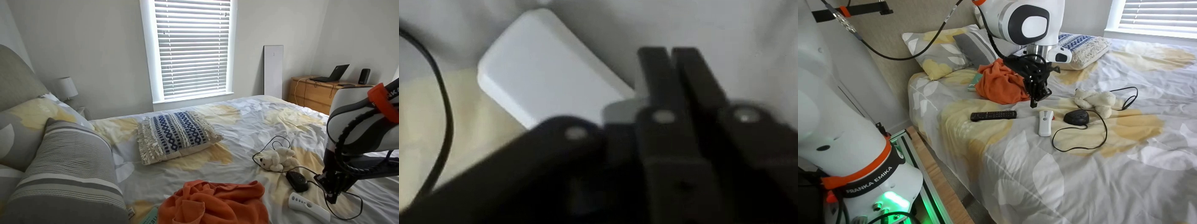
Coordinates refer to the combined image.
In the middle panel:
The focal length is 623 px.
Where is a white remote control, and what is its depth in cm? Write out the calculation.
Pixel: (549, 69)
Endpoints: (515, 118), (584, 47)
Apparent size = sqrt((584 - 515)**2 + (118 - 47)**2) = 99 px
Real size ~ 4.4 cm
Distance = focal length * real size / apparent size = 623 * 4.4 / 99 = 27.7 cm
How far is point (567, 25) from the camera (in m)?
0.292
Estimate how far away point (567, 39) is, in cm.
28.1
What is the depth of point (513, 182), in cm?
10.4
